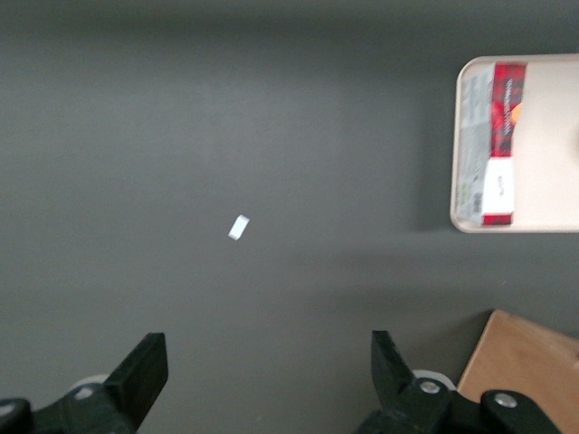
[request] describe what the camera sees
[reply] Two black gripper fingers above a plain grey surface with a small white piece near the middle, a pale tray holding a red plaid package at upper right, and a brown wooden-looking piece at lower right.
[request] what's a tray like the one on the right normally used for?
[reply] Holding or carrying items
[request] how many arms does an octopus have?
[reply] Eight
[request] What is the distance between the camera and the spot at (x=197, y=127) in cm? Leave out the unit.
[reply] 56.7
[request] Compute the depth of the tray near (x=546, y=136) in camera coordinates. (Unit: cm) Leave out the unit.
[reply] 54.4
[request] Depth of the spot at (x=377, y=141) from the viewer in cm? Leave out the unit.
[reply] 55.8
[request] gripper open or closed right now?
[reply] Open
